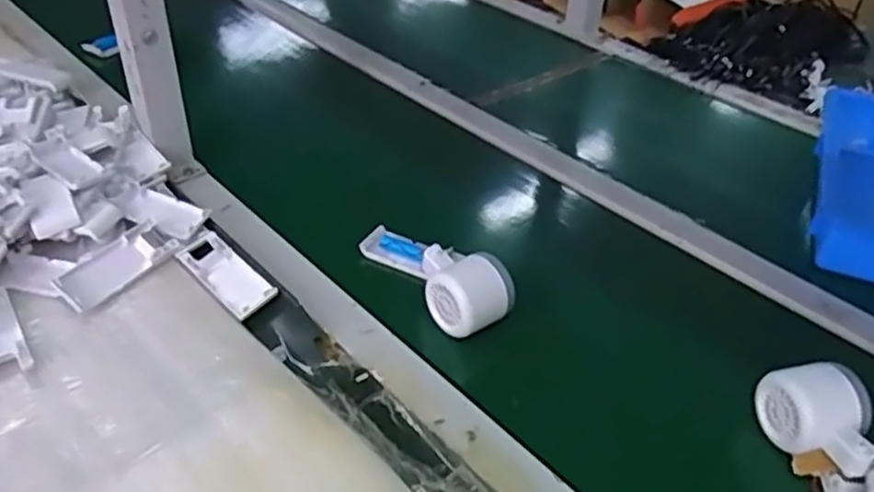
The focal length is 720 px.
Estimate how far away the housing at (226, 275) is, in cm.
62.5
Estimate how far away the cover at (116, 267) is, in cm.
61.5
